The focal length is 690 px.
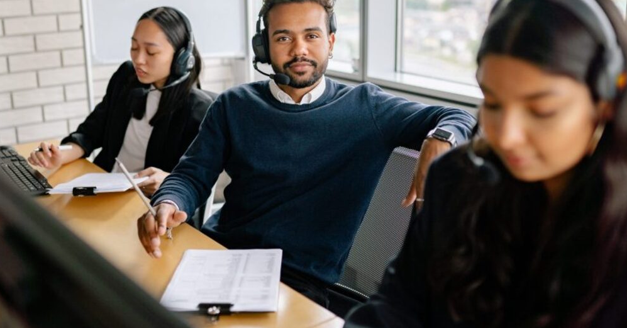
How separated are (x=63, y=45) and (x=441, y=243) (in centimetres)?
287

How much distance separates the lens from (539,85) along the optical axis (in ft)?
2.60

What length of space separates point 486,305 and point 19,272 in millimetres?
636

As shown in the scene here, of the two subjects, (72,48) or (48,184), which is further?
(72,48)

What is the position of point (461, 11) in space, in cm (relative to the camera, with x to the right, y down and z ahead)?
(62, -64, 289)

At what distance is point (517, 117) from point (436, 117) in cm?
86

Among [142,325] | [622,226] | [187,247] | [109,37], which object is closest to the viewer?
[142,325]

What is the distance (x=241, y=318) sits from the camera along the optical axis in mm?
1231

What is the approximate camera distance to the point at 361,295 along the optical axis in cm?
165

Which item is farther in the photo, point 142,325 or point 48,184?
point 48,184

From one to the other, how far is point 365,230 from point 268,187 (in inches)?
11.1

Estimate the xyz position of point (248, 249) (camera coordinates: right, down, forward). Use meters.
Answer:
(-0.15, 0.20, 1.59)

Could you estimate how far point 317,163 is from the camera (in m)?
1.77

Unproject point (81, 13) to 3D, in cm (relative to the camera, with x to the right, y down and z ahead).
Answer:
(-115, -74, 336)

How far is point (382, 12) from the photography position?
10.5 ft

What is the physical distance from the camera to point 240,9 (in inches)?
144

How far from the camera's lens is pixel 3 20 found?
3203 millimetres

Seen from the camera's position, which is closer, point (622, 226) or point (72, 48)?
point (622, 226)

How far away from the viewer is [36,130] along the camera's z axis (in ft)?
11.3

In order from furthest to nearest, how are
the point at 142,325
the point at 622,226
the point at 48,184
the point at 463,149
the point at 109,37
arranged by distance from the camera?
1. the point at 109,37
2. the point at 48,184
3. the point at 463,149
4. the point at 622,226
5. the point at 142,325

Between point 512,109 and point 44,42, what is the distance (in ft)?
9.89

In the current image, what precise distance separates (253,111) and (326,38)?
283 mm

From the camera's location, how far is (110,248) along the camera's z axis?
5.16 feet
